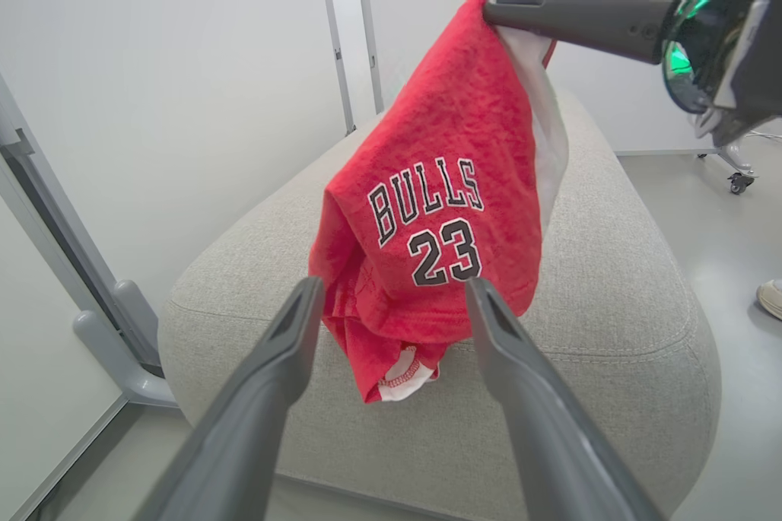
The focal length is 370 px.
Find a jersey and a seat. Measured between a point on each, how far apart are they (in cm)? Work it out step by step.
Jersey: at (443, 214), depth ≈ 17.4 cm
Seat: at (604, 289), depth ≈ 29.3 cm
Difference across the image ≈ 14.7 cm
Depth difference = 29.3 - 17.4 = 11.9 cm
Distance = sqrt(difference across the image^2 + depth difference^2) = sqrt(14.7^2 + 11.9^2) = 18.9 cm
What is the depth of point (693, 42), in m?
0.128
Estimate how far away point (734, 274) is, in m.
0.787
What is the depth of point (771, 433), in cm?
49.6
